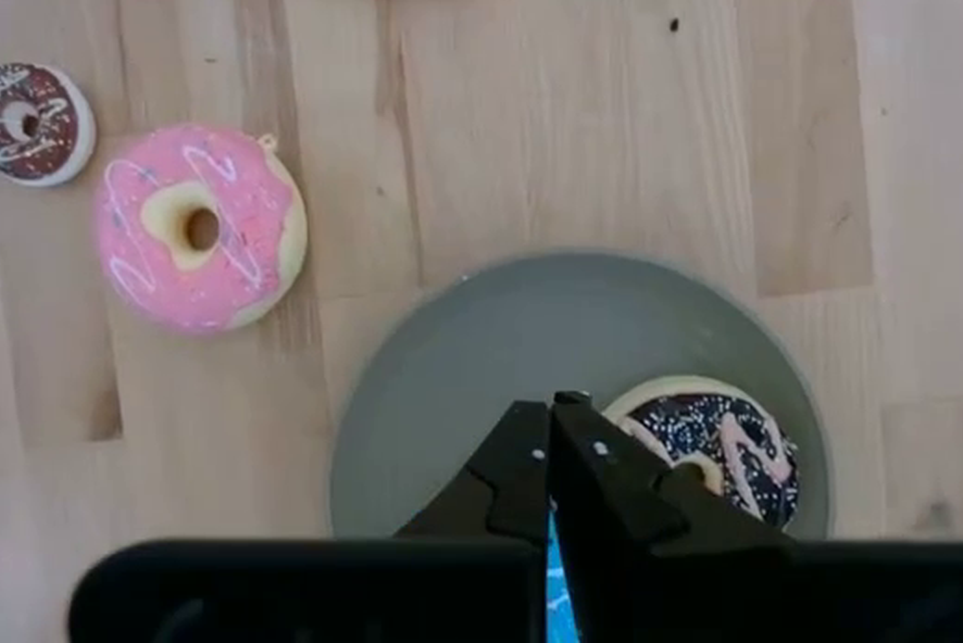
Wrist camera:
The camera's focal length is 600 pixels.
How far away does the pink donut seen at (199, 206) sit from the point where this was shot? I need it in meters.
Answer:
0.239 meters
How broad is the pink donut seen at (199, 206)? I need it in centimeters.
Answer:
7.9 centimeters
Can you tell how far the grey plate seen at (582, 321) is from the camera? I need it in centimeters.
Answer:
24.7 centimeters
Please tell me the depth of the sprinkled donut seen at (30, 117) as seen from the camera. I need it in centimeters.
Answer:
24.5 centimeters
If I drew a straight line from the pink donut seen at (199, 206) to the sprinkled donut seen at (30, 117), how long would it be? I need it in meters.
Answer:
0.082 meters
